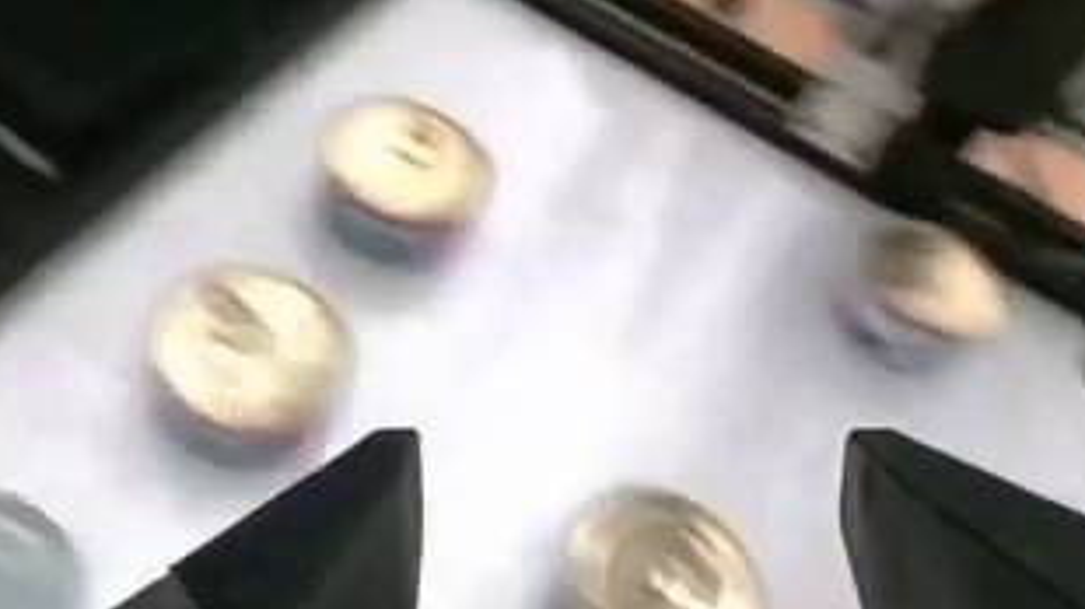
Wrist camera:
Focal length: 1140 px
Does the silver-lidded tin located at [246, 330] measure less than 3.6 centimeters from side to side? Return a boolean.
false
